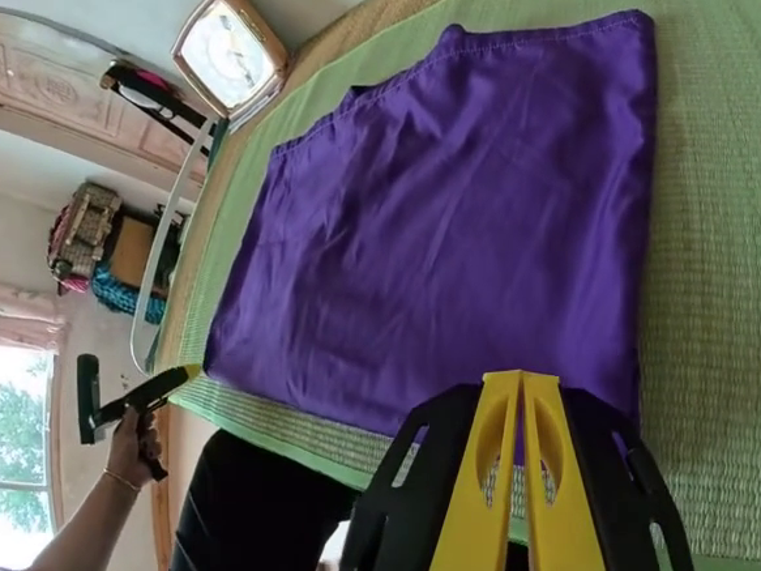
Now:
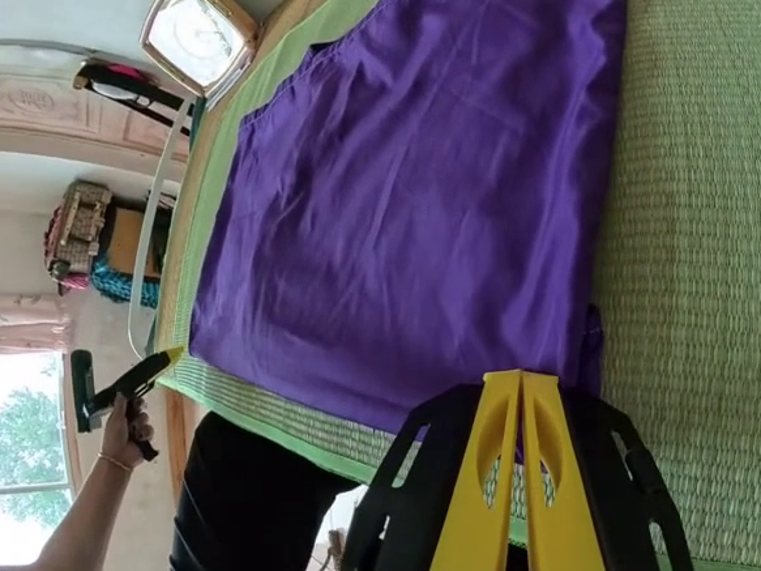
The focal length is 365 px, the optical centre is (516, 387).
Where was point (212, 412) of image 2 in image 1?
[222, 430]
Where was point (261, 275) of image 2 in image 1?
[302, 299]
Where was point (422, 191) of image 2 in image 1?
[473, 240]
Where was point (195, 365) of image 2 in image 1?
[206, 384]
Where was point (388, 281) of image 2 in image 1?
[438, 317]
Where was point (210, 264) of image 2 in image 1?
[234, 286]
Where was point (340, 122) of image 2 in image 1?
[388, 165]
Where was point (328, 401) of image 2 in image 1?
[370, 421]
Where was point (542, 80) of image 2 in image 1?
[583, 155]
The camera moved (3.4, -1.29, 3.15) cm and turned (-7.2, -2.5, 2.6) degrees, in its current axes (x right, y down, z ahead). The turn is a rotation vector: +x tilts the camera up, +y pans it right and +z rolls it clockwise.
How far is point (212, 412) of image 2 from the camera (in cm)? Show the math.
Match in image 1: (222, 430)
Lens distortion: too large to triangulate
Depth: about 41.1 cm
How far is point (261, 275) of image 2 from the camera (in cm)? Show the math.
Match in image 1: (302, 299)
Lens distortion: too large to triangulate
Depth: about 27.2 cm
